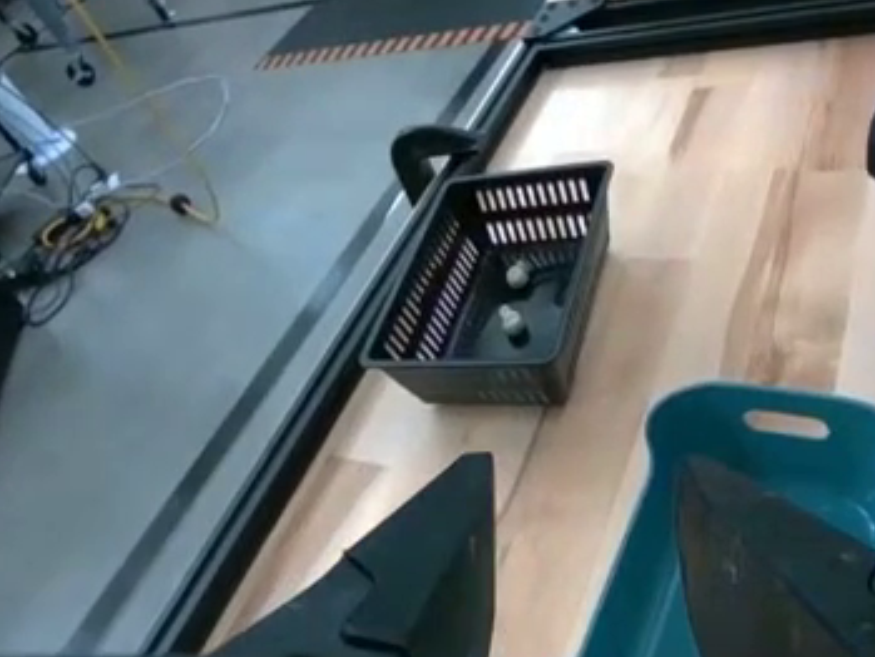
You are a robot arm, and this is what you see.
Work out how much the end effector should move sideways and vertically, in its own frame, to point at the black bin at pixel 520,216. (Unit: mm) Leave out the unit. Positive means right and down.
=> -8, 42
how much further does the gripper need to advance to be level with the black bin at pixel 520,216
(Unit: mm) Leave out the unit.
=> 414
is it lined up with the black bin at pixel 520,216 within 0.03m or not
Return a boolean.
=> false
